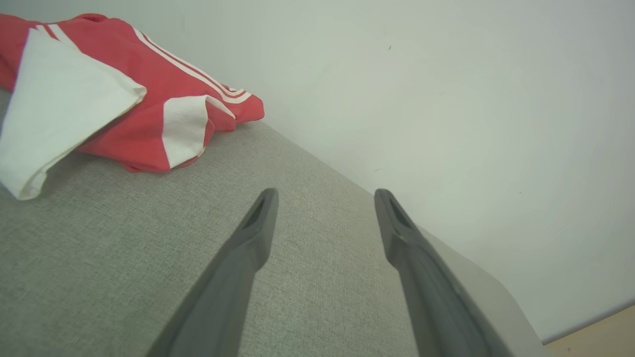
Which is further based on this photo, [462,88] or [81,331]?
[462,88]

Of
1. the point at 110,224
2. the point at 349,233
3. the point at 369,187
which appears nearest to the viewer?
the point at 110,224

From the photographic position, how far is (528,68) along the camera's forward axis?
0.53 m

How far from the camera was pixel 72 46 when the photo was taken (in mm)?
186

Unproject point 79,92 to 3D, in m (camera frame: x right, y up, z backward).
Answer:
(-0.176, 0.070, -0.167)

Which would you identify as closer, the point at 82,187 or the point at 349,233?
the point at 82,187

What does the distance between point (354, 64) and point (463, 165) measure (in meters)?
0.40

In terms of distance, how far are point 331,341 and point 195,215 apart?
168 mm

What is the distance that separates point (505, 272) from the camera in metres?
0.84

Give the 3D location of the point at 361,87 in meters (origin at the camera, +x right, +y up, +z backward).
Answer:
(0.105, 0.239, -0.568)

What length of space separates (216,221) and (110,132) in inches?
4.31

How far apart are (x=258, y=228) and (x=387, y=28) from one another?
580 mm

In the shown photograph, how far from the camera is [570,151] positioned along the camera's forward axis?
0.62m

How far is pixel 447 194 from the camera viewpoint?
0.70 metres

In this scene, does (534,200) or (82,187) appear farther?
(534,200)

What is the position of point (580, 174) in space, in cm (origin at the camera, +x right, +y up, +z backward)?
(75.9, 3.7, -65.2)

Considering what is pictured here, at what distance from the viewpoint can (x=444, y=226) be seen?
0.76 m

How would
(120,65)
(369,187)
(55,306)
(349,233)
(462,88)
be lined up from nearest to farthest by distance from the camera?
(55,306) < (120,65) < (349,233) < (462,88) < (369,187)

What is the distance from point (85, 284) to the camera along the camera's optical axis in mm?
144

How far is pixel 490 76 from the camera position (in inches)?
21.45

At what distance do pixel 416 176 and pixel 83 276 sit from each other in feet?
2.26

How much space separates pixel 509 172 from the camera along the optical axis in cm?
65.9

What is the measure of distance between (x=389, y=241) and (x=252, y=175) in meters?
0.24
